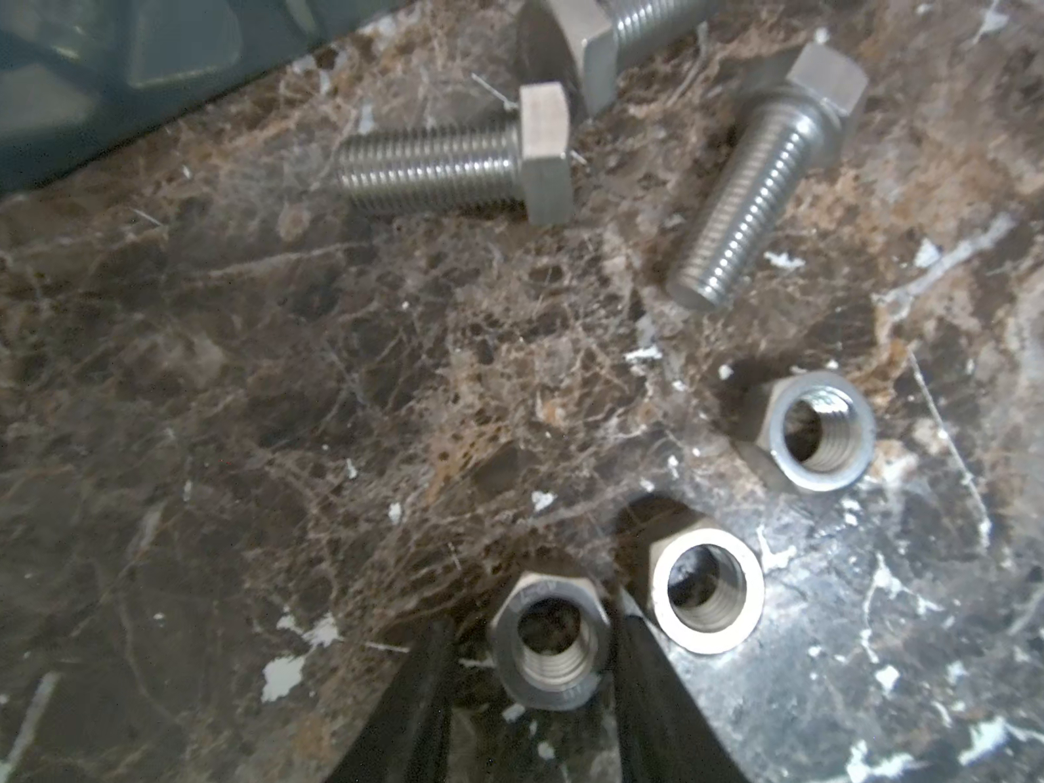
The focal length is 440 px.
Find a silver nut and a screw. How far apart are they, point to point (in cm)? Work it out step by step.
Silver nut: at (807, 419), depth ≈ 10.5 cm
Screw: at (802, 86), depth ≈ 8.7 cm
Difference in the image plane ≈ 6.4 cm
Depth difference = 10.5 − 8.7 = 1.8 cm
Straight-line distance = √(difference in the image plane² + depth difference²) = √(6.4² + 1.8²) = 6.6 cm
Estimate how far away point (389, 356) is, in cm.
10.3
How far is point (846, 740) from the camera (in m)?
0.100
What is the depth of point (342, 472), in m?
0.101
